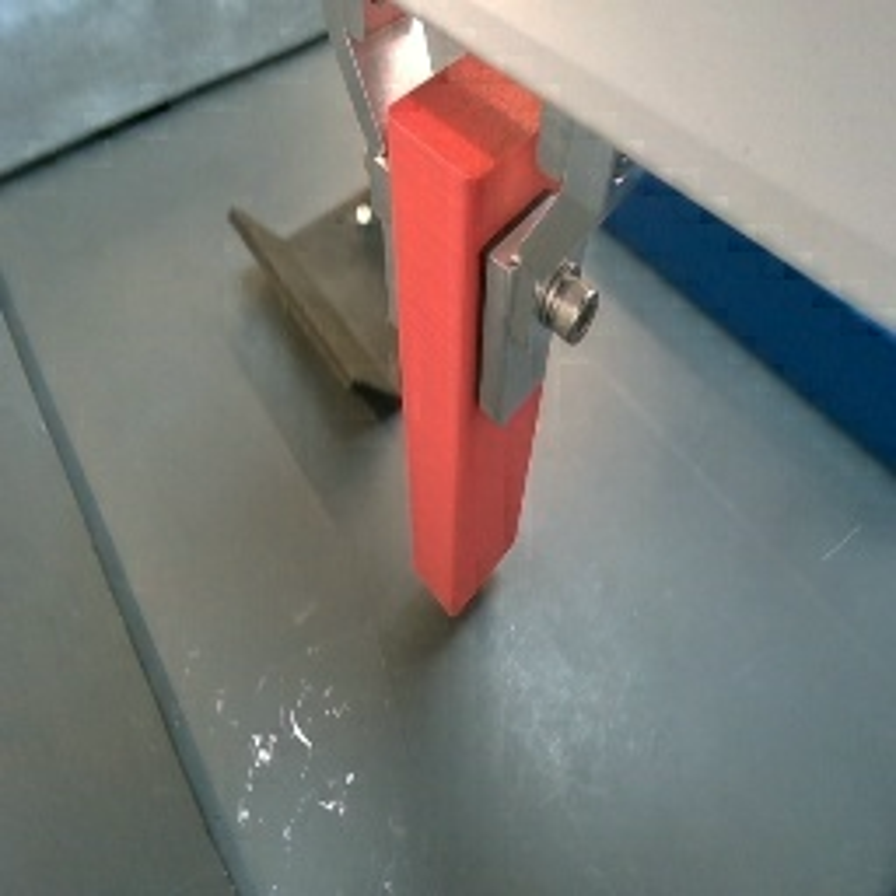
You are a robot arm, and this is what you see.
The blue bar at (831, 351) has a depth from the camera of 280 mm.
